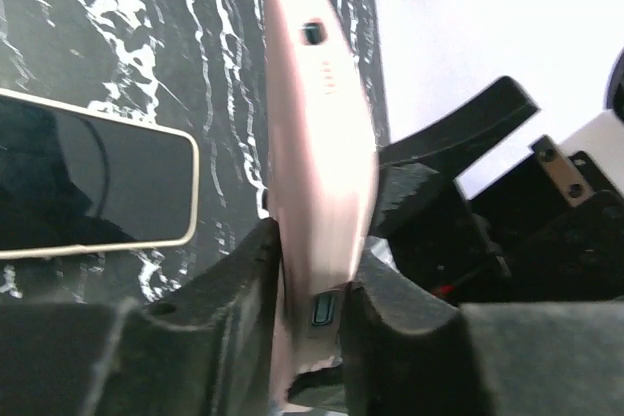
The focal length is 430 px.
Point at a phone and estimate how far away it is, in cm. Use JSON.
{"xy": [44, 178], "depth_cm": 20.7}
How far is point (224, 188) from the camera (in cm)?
34.2
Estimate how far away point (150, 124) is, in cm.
26.5
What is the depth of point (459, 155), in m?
0.189
